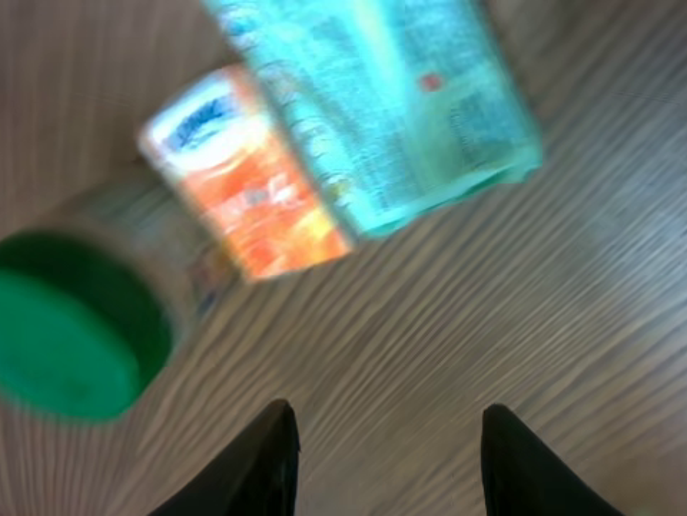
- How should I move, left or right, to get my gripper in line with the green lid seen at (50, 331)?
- For the green lid seen at (50, 331), it's left.
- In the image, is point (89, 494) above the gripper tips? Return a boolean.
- False.
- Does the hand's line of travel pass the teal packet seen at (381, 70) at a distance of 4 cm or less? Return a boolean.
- false
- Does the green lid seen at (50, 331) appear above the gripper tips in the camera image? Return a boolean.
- True.
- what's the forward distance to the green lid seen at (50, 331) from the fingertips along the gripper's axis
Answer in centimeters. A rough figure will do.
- Something like 4 cm.
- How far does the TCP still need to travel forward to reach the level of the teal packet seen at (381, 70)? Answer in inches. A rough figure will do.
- 3 in or so.
